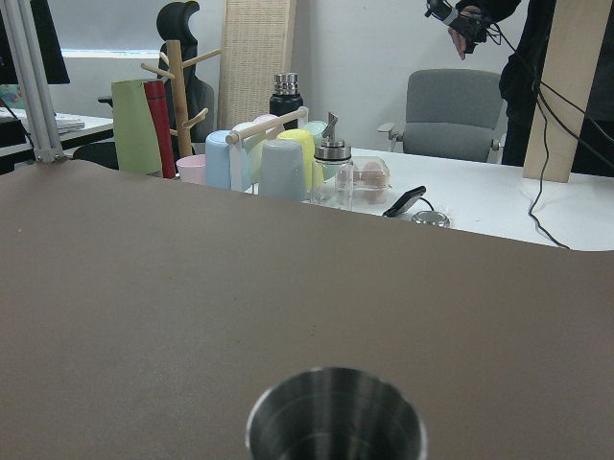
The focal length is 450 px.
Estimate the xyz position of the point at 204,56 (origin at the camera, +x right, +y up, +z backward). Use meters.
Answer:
(-0.190, 0.328, -0.827)

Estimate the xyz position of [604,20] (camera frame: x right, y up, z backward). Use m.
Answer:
(0.564, 0.403, -0.840)

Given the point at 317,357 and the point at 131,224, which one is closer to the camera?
the point at 317,357

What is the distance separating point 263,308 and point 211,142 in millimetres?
371

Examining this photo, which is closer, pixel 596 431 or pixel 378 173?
pixel 596 431

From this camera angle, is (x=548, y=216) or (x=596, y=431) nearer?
(x=596, y=431)

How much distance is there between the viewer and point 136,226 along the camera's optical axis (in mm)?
520

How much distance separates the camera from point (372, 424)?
0.872 feet

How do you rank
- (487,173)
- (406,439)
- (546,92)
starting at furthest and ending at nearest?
(487,173) > (546,92) > (406,439)

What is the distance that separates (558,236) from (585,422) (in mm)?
546

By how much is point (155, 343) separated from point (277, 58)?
6.950 ft

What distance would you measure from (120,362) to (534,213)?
2.510 ft

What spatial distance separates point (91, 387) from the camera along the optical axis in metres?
0.290

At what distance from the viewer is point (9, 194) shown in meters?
0.618

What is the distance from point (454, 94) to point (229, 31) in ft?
3.837

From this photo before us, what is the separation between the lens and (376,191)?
0.857m

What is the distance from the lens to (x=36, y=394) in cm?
28.5

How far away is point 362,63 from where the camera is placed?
2.287 meters

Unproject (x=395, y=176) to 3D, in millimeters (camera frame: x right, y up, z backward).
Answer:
(201, 127, -1018)

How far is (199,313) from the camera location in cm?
36.5

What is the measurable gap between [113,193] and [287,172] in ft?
0.795

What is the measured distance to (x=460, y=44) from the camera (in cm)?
124.1

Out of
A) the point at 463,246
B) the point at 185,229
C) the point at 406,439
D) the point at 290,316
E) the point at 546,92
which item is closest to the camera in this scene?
the point at 406,439
